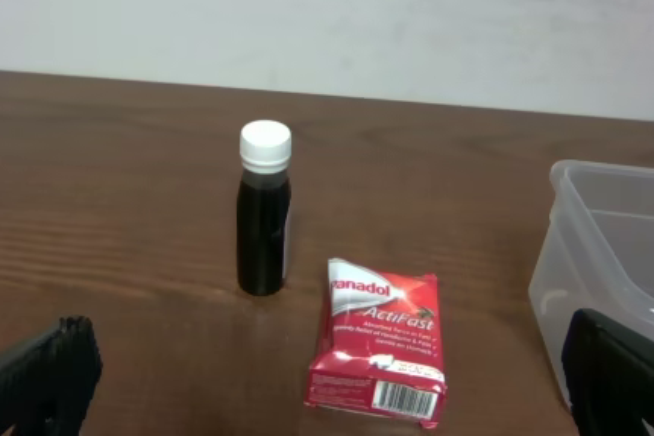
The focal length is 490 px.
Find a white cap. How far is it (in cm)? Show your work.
Location: (266, 137)
Endpoints: (265, 120), (265, 172)
Apparent size = 172 - 120 = 52 px
Real size: about 3.1 cm
Depth = focal length * real size / apparent size = 490 * 3.1 / 52 = 29.2 cm
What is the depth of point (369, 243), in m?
0.378
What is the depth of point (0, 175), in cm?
41.9
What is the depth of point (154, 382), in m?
0.267
